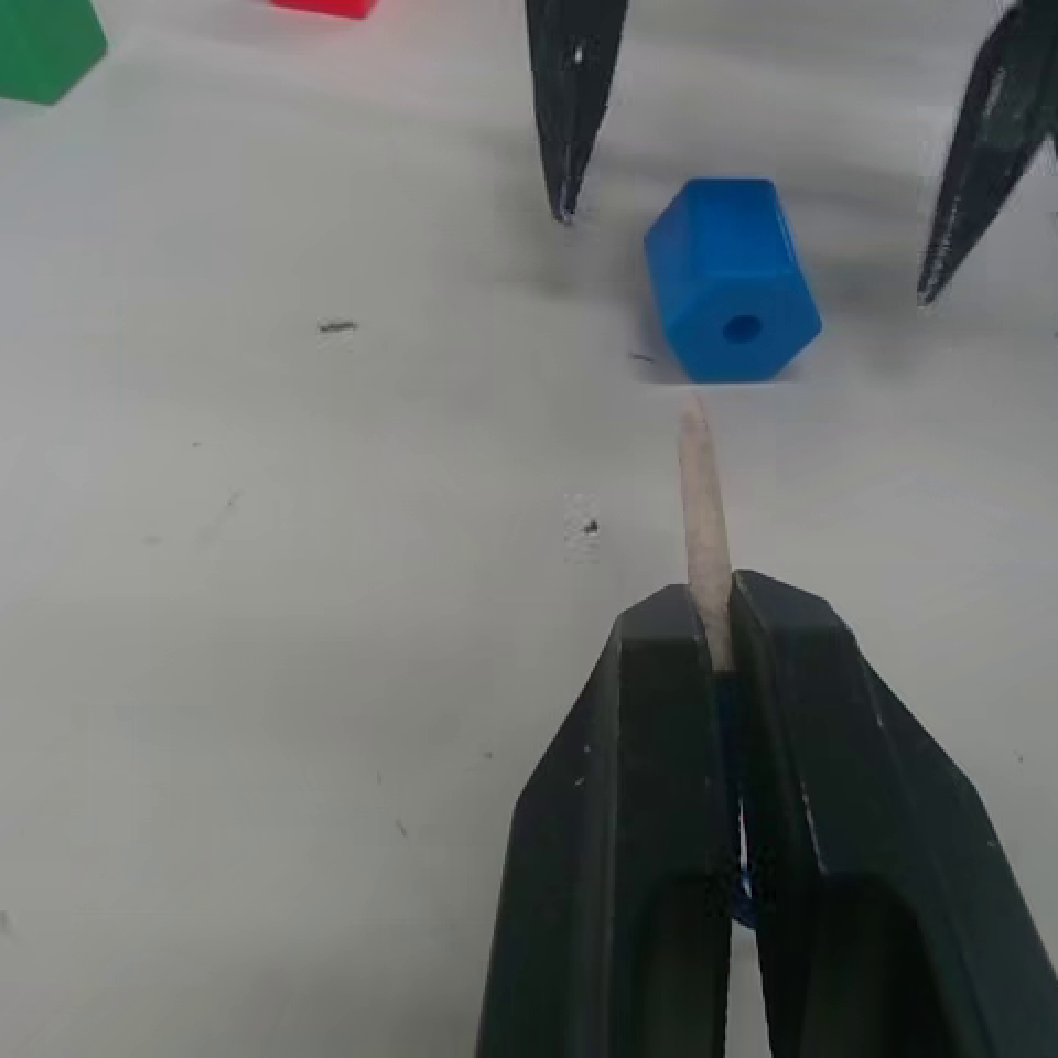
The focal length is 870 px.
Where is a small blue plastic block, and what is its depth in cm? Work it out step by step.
Location: (735, 303)
Edges: (691, 181), (761, 380)
Span in pixels = sqrt((761 - 691)**2 + (380 - 181)**2) = 211 px
Real span ~ 4.0 cm
Distance from the camera = focal length * real span / span in pixels = 870 * 4.0 / 211 = 16.5 cm
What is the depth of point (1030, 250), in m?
0.208
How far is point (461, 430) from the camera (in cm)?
15.7
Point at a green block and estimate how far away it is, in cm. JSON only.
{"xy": [20, 49], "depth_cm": 19.9}
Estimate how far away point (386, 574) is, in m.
0.139
